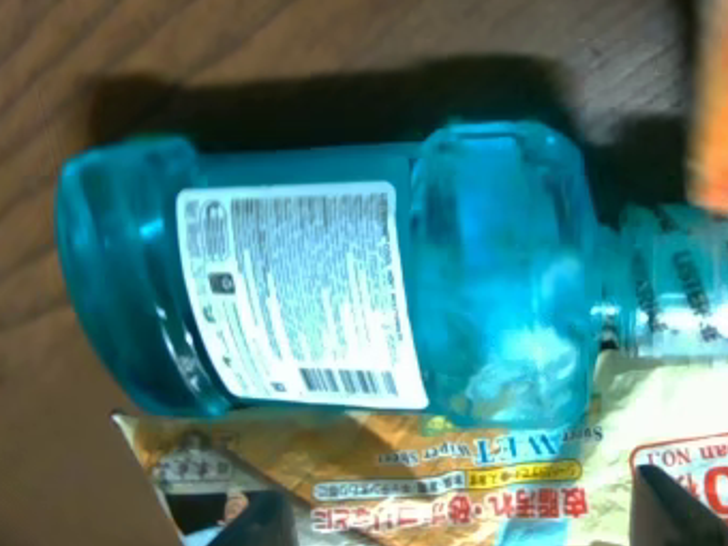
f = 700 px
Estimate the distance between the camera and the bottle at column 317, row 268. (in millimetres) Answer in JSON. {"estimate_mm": 143}
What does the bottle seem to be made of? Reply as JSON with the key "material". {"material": "plastic"}
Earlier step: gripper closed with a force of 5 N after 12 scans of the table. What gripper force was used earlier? 5 N
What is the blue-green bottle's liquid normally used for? It looks like mouthwash, which is used for rinsing the mouth.
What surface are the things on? They are on a brown surface with a wood-grain look.
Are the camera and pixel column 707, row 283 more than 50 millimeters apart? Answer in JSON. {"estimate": true}
